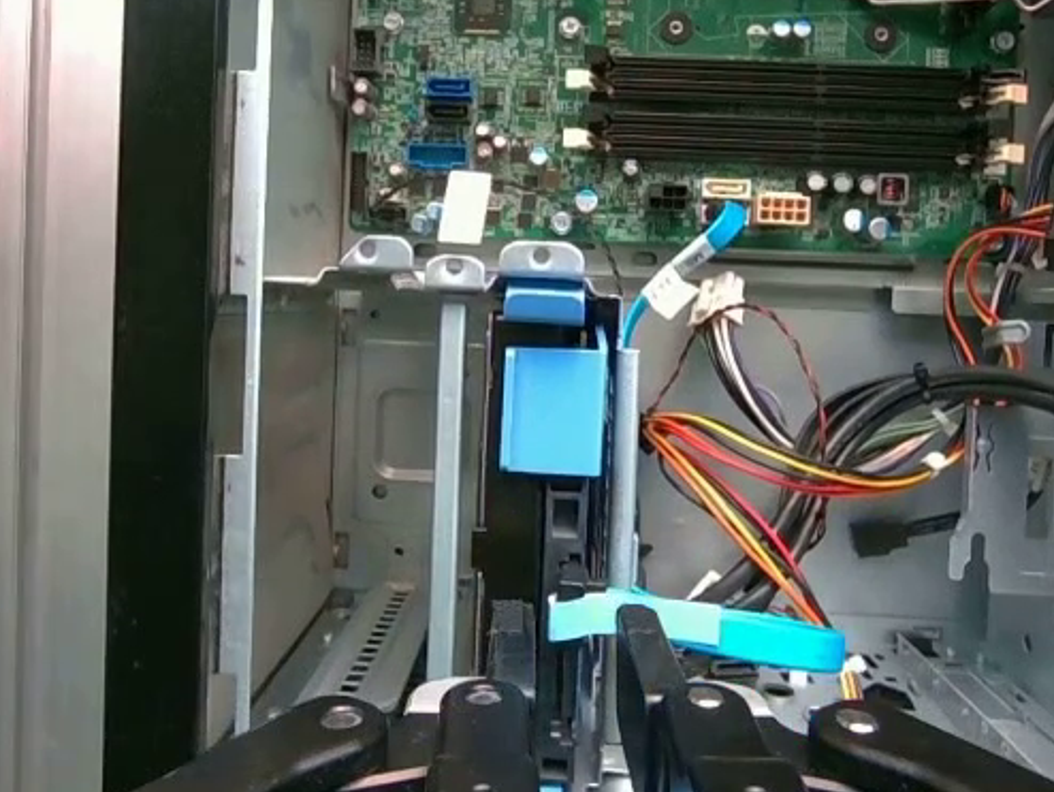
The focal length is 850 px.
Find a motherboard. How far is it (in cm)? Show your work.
Position in the image: (617, 18)
Endpoints: (356, 1), (1019, 27)
Size in pixels = sqrt((1019 - 356)**2 + (27 - 1)**2) = 664 px
True size ~ 24.2 cm
Distance from the camera = focal length * true size / size in pixels = 850 * 24.2 / 664 = 31.0 cm
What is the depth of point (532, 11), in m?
0.31
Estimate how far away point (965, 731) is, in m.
0.26
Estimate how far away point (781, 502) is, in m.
0.27
